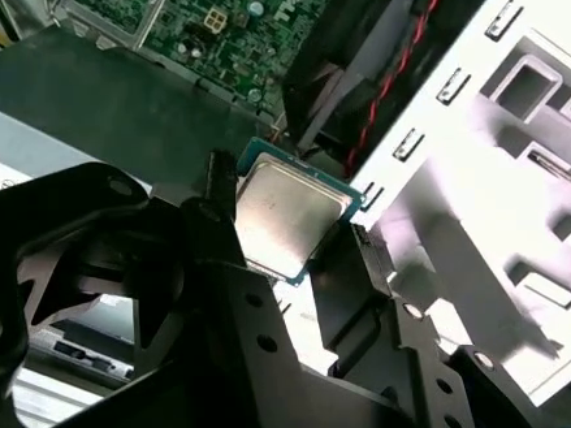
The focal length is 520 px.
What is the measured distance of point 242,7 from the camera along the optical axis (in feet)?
0.974

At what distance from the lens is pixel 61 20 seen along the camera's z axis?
264 millimetres

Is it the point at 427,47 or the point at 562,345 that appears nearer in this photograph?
the point at 427,47

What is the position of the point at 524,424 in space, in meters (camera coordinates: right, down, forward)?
(0.046, 0.041, 0.100)

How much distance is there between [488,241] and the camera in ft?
1.301

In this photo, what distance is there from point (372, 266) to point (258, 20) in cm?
21.0

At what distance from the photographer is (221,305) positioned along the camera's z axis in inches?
3.26

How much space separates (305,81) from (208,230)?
0.156 meters

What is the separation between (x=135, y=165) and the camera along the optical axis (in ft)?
0.649

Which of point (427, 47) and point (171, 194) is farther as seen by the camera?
point (427, 47)

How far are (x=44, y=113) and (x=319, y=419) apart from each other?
168 millimetres

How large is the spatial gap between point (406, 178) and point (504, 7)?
57 millimetres

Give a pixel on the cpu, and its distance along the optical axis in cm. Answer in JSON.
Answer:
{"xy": [289, 212], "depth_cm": 14.8}

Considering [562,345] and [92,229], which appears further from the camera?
[562,345]

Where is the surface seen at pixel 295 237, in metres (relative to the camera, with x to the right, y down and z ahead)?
(0.003, 0.007, 0.152)

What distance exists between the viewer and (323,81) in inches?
9.00

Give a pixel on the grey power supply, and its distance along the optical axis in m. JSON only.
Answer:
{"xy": [39, 120], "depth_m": 0.186}

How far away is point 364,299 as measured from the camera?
0.127 meters

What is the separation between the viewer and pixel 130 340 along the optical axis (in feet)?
0.746
